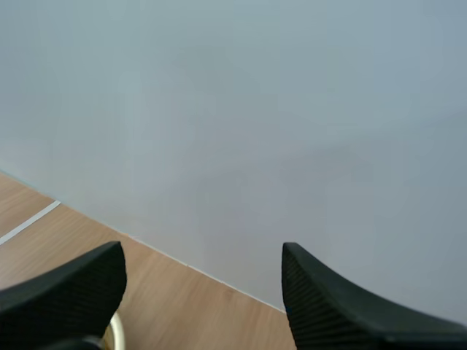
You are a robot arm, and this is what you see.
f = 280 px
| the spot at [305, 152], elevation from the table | 26 centimetres |
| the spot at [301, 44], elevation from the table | 34 centimetres |
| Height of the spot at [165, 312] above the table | 0 centimetres |
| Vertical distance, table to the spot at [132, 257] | 0 centimetres |
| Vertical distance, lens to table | 38 centimetres |
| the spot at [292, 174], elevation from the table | 23 centimetres |
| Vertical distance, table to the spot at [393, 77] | 33 centimetres |
